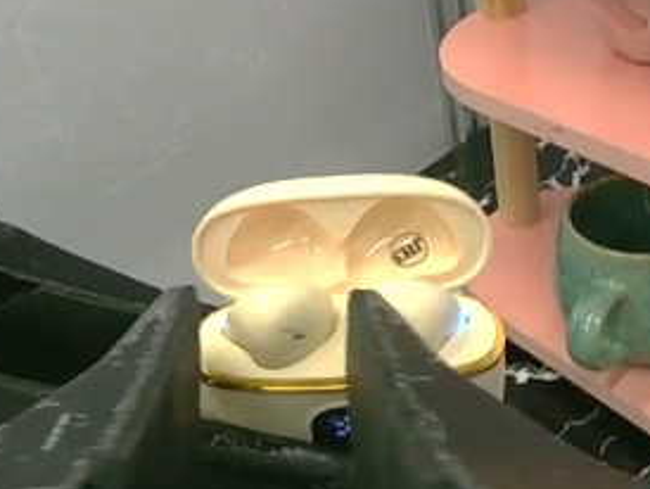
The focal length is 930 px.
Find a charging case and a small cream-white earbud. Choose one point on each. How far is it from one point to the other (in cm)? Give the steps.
Charging case: at (333, 233), depth ≈ 16.3 cm
Small cream-white earbud: at (281, 324), depth ≈ 15.2 cm
Gap in the image plane ≈ 1.7 cm
Depth gap = 16.3 - 15.2 = 1.1 cm
Total distance = sqrt(gap in the image plane^2 + depth gap^2) = sqrt(1.7^2 + 1.1^2) = 2.0 cm
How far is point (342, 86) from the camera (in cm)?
81.2
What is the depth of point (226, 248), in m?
0.17
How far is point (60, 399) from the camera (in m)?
0.10
